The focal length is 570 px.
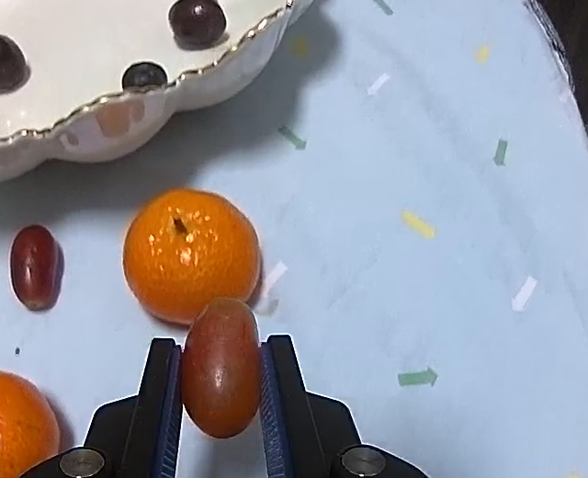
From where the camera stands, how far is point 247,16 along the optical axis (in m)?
0.264

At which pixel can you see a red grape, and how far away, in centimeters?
[34, 267], 19.5 centimeters

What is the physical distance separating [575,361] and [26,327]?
0.667 ft

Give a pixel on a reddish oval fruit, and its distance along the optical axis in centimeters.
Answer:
(220, 381), 10.8 centimeters

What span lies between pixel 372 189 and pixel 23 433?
15.7 centimetres

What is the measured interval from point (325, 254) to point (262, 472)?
3.27 inches

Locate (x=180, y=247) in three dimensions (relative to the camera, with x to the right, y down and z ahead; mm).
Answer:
(-36, 3, 177)

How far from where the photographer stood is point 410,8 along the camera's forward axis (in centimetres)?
29.3

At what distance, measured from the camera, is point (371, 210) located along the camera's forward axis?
223 millimetres

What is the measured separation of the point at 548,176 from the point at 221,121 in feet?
0.481

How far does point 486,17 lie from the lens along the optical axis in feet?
0.936

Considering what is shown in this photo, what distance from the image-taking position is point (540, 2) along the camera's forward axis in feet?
1.991

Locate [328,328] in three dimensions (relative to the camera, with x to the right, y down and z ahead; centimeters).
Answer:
(1.2, 3.1, 19.7)

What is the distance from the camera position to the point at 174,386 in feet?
0.330

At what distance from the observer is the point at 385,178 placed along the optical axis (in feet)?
0.757

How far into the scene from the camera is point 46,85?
0.832 feet

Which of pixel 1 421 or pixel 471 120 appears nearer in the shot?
pixel 1 421

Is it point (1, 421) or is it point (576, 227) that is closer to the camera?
point (1, 421)
